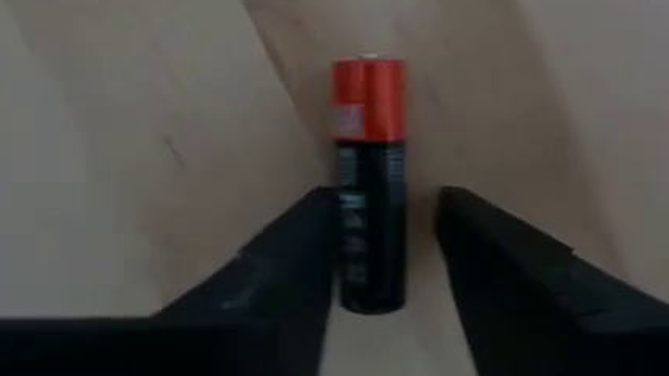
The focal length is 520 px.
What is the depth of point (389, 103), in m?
0.09
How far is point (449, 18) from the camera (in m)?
0.10
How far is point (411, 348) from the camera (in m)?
0.11
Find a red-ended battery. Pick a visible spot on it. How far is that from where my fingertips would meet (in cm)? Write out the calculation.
Where the fingertips would meet: pixel (393, 203), depth ≈ 10.9 cm
Red-ended battery: pixel (368, 80), depth ≈ 9.3 cm
Forward = object depth − fingertip depth = 9.3 − 10.9 = -1.6 cm
Right of the fingertips ≈ -0.6 cm
Down from the fingertips ≈ -2.5 cm
Distance = √(forward² + right² + down²) = √((-1.6)² + (-0.6)² + (-2.5)²) = 3.0 cm
